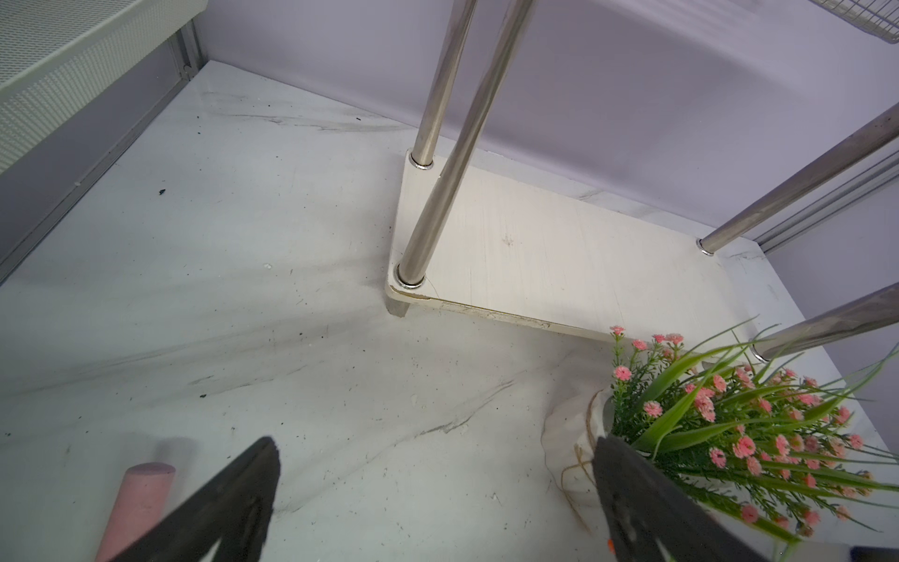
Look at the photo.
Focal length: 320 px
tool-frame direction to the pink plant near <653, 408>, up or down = down
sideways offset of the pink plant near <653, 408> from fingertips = right 143mm
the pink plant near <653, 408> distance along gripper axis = 90mm
